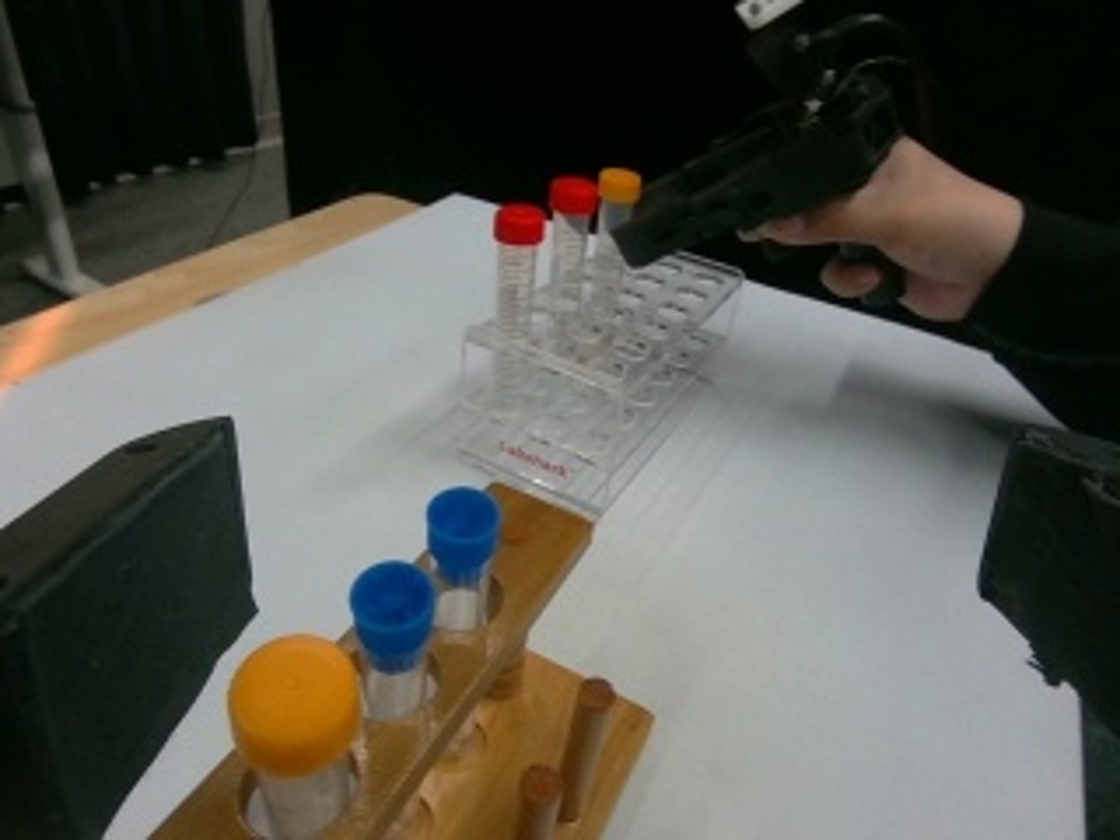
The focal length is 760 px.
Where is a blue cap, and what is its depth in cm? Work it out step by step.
Pixel: (390, 586)
Opposite edges: (393, 561), (393, 670)
Size in pixels = 670 − 561 = 109 px
True size ≈ 2.1 cm
Distance from the camera = focal length × true size / size in pixels = 760 × 2.1 / 109 = 14.6 cm
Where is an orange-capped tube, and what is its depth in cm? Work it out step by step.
Pixel: (292, 691)
Opposite edges: (236, 736), (355, 736)
Size in pixels = 355 − 236 = 119 px
True size ≈ 1.9 cm
Distance from the camera = focal length × true size / size in pixels = 760 × 1.9 / 119 = 12.1 cm
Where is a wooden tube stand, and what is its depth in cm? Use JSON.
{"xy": [463, 782], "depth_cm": 22.8}
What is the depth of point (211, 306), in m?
0.480
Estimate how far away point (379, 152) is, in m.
1.408
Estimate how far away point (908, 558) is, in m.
0.350
